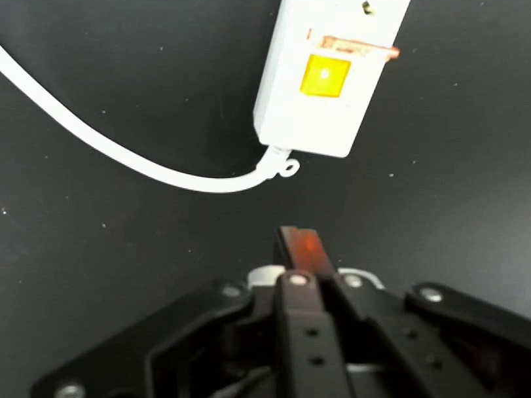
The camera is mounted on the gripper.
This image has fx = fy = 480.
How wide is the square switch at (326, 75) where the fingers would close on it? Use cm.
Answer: 2.0 centimeters.
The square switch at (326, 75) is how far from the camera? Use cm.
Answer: 22.9 centimeters.
